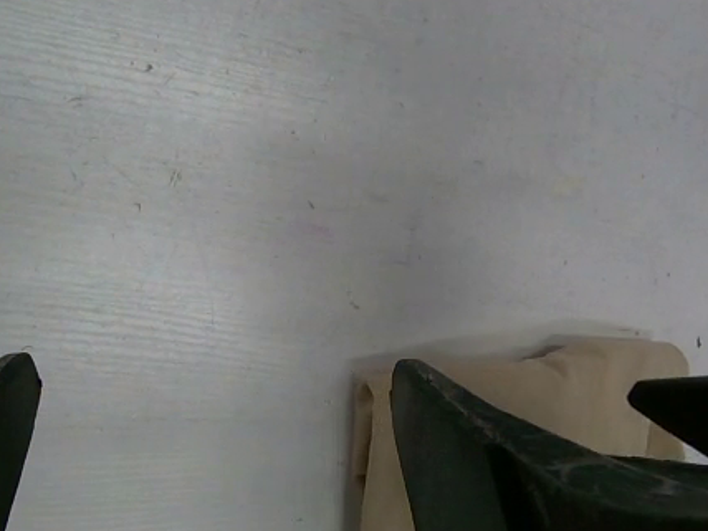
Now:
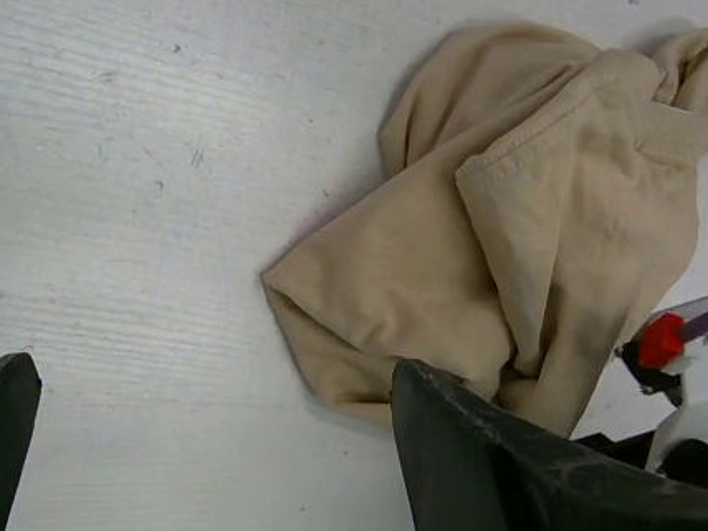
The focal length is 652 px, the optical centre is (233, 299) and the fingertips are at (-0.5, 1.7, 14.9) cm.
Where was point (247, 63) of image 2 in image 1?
[223, 78]
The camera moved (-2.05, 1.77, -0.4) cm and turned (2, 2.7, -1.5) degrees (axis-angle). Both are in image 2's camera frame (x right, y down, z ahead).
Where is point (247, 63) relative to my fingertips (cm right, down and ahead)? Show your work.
Match in image 1: (223, 78)
Lens distortion: small
Corrected for the turn = (223, 78) rotated by (-2, -2.7, 1.5) degrees = (198, 102)
Parallax in x = 198 - 247 = -49 px
Pixels from centre = 198 - 233 = -35 px
Depth = (focal length * move right - pixels from centre * move ahead) / parallax = (652 * (-2.05) - (-35) * (-0.4)) / (-49) = (-1336.6 - 14) / (-49) = -1350.6 / (-49) = 27.6 cm
Right of the camera = (x - centre x) * depth / focal length = (247 - 233) * 27.6 / 652 = 0.6 cm
Down from the camera = (y - centre y) * depth / focal length = (63 - 299) * 27.6 / 652 = -10.0 cm
From the fingertips = (right, down, depth) - fingertips = (0.6, -10.0, 27.6) - (-0.5, 1.7, 14.9) = (1.1, -11.7, 12.7) cm
Is that point where the fingertips would close? no
